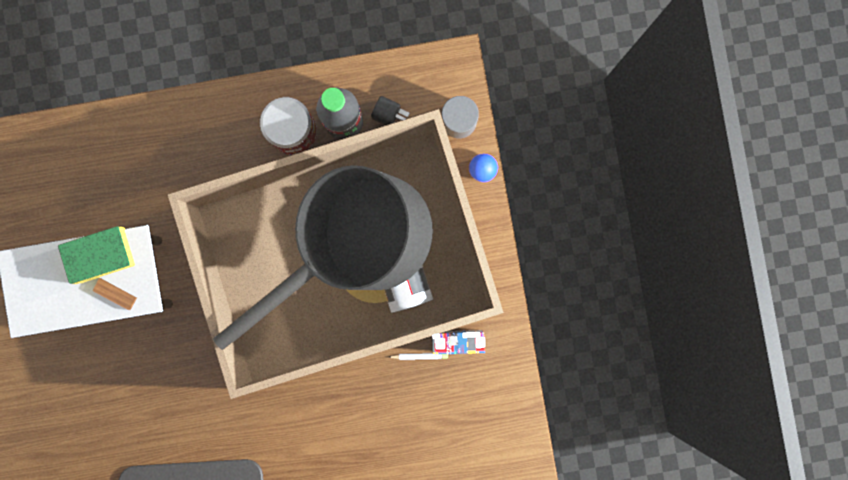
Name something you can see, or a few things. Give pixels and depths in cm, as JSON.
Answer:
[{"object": "box", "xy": [458, 342], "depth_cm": 186.2}, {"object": "block", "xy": [115, 294], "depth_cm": 178.3}]

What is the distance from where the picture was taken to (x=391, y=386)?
6.391 feet

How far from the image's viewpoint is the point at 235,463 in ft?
6.346

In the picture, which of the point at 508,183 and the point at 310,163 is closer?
the point at 310,163

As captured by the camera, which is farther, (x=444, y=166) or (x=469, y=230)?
(x=444, y=166)

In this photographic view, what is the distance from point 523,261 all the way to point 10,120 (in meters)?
1.215

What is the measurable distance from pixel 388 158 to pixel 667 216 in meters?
0.656

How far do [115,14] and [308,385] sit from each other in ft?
4.060

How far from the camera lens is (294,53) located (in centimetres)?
281.2

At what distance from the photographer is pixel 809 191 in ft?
9.180

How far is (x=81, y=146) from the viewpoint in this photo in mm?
1963

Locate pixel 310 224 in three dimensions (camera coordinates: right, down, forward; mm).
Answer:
(-160, -22, 1796)

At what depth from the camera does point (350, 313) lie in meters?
1.949

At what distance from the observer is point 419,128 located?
72.84 inches

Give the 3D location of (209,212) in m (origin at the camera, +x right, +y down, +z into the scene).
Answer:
(-0.330, -0.042, 1.955)

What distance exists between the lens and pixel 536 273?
2793mm

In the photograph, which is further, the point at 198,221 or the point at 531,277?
the point at 531,277

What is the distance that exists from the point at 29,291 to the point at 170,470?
0.355m
